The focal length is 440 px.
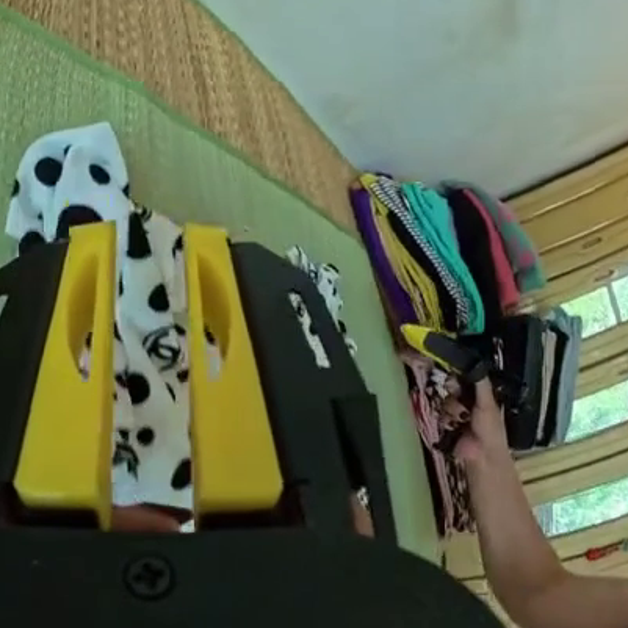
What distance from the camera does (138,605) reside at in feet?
0.153

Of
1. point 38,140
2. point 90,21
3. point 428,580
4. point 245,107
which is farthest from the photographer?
point 245,107

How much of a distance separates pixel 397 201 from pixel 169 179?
28.79 inches

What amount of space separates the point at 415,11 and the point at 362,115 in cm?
31.9

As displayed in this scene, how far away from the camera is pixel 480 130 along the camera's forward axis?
125.2 cm

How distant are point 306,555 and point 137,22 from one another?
51.4 cm

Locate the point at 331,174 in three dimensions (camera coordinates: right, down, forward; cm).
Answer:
(4.7, -29.4, 93.9)

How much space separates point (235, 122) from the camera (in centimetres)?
55.3

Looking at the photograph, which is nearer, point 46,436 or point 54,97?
point 46,436

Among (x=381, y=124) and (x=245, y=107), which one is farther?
(x=381, y=124)

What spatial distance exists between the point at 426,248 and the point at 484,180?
2.781ft

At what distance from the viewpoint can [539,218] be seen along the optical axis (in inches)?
72.00

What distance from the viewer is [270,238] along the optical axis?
55.1 cm

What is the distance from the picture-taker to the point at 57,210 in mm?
220

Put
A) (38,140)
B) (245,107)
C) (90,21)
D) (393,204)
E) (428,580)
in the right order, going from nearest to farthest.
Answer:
(428,580), (38,140), (90,21), (245,107), (393,204)

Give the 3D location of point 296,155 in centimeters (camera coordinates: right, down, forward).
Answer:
(-2.1, -27.3, 75.0)

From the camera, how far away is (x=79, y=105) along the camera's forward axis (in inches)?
11.09

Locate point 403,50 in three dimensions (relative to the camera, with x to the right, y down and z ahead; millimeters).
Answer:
(218, -514, 819)

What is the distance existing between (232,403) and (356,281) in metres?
0.808

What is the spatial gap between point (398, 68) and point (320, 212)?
392 millimetres

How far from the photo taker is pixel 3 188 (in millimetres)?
208

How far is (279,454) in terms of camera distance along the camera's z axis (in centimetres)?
7.5

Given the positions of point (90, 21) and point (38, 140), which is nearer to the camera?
point (38, 140)
